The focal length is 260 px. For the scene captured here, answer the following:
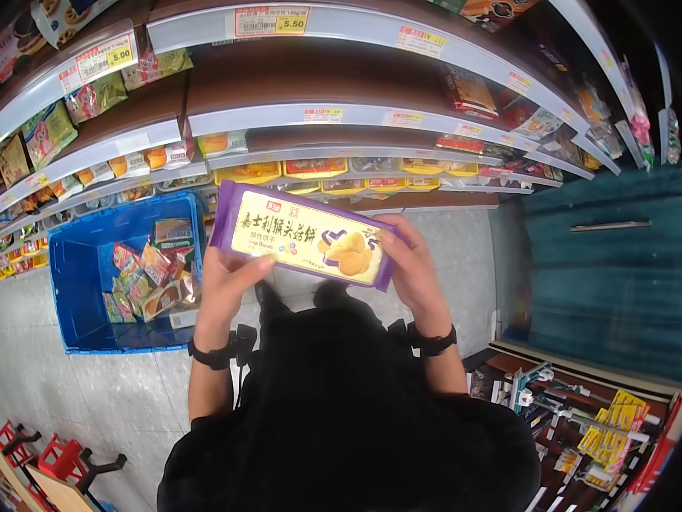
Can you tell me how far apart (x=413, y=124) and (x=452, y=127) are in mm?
100

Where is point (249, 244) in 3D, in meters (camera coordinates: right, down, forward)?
(-0.102, -0.013, 0.280)

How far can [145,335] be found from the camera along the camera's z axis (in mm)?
708

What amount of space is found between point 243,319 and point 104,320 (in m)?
0.748

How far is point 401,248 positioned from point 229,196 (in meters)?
0.204

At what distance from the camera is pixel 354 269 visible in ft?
0.998

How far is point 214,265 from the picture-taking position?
11.16 inches

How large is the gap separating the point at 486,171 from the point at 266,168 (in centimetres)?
81.9

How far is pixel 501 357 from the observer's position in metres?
1.723

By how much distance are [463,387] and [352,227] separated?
33.6 cm

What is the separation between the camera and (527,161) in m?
0.869

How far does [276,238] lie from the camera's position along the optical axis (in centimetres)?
28.3

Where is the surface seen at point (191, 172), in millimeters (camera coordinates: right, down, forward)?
(-321, -186, 484)

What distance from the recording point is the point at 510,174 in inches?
36.83

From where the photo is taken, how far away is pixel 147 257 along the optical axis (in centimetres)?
67.5

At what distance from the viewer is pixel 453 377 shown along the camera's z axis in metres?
0.366

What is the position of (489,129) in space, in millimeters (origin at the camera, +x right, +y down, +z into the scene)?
(356, -299, 495)
